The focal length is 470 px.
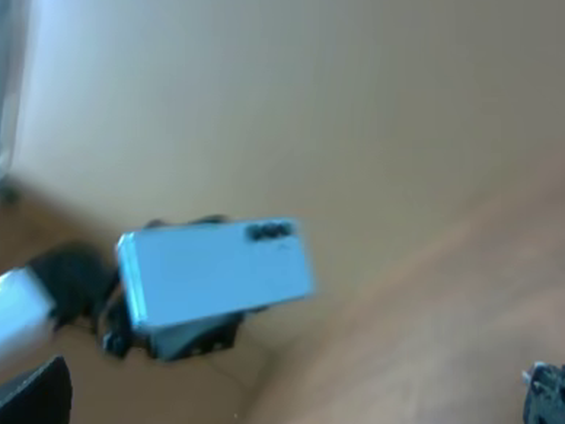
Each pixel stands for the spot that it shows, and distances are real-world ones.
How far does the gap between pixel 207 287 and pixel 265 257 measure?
0.181ft

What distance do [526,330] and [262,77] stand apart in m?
0.485

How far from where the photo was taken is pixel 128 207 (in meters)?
1.058

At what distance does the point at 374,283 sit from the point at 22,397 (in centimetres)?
82.0

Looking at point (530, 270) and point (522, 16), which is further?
point (522, 16)

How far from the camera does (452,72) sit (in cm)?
57.9

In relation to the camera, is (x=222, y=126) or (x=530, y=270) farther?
(x=222, y=126)

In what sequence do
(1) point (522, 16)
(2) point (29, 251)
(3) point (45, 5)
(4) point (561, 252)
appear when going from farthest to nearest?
(2) point (29, 251) > (3) point (45, 5) > (1) point (522, 16) > (4) point (561, 252)

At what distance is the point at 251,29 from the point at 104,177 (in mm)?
526

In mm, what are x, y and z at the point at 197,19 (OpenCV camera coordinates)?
(-122, -278, 686)

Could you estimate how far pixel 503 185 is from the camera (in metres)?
0.643

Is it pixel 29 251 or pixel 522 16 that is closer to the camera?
pixel 522 16

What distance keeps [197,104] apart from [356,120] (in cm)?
27.2

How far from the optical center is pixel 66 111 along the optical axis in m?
0.936

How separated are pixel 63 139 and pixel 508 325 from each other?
911 mm

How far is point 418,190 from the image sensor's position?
2.320 ft

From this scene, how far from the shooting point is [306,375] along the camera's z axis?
0.844 metres

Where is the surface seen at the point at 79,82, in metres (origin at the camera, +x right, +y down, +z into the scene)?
(-0.368, -0.236, 0.870)

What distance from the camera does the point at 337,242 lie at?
851mm

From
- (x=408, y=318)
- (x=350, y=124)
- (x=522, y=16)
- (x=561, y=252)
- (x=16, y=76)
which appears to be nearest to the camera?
(x=561, y=252)

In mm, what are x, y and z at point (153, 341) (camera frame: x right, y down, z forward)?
(-102, 103, 380)

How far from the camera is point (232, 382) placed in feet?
3.638

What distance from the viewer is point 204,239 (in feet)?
1.156
